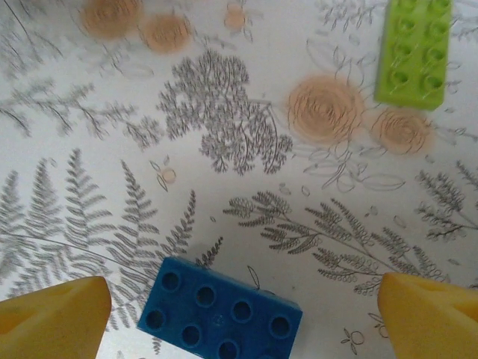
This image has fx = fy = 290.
Q: With pixel x growing to the right, is the lime green lego at (414, 56)'s x-coordinate smaller or larger than the gripper's in the camera image?
A: Larger
Q: Splitting the image with a vertical line between the lime green lego at (414, 56) and the small blue brick at (202, 310), is the lime green lego at (414, 56) in the right or left part?
A: Right
